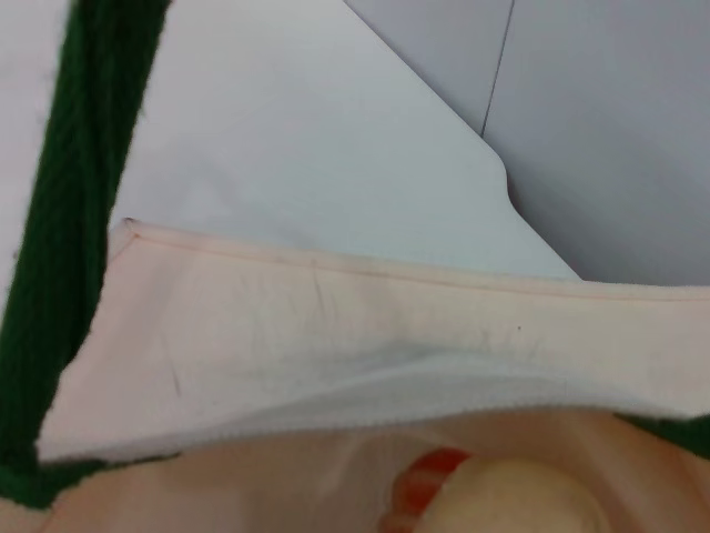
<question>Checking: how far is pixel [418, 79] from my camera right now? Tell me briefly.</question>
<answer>Roughly 55.2 cm.</answer>
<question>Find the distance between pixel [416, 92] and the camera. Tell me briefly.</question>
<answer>Roughly 54.0 cm.</answer>
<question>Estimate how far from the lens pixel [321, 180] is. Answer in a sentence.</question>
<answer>Its depth is about 46.0 cm.</answer>
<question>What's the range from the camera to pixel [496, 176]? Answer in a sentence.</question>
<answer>The camera is 47.4 cm from pixel [496, 176].</answer>
